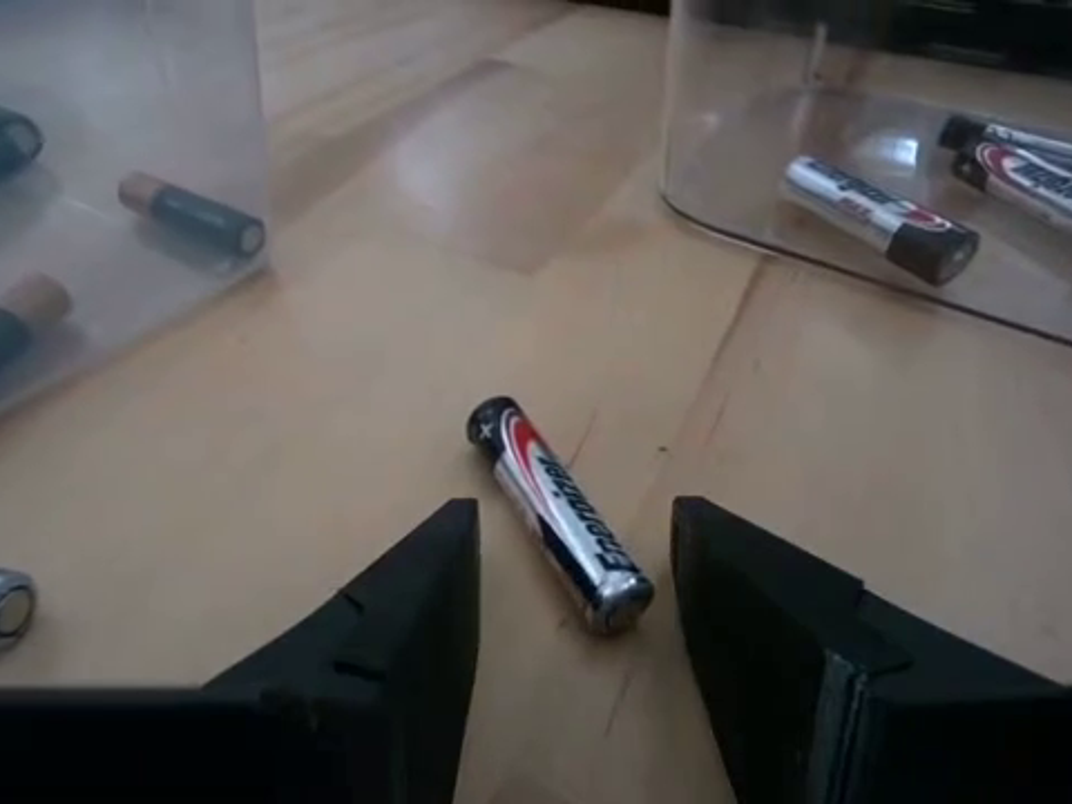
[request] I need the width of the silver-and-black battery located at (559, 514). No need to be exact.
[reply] 1 centimetre
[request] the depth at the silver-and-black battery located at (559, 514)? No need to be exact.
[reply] 11 centimetres
